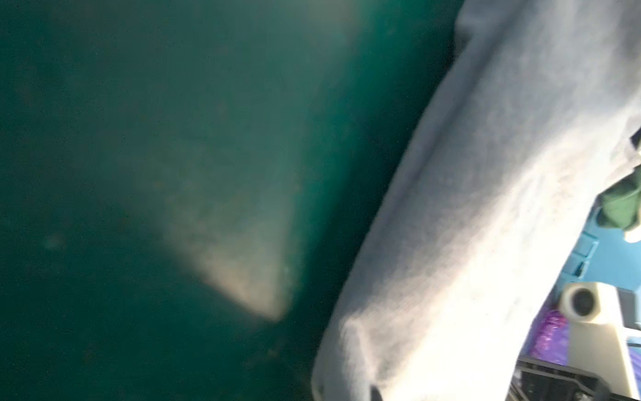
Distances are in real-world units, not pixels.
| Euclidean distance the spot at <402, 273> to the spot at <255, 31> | 6 cm |
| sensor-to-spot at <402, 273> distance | 7 cm |
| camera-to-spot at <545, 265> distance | 11 cm |
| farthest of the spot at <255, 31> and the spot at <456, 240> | The spot at <456, 240> |
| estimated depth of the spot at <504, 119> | 7 cm |
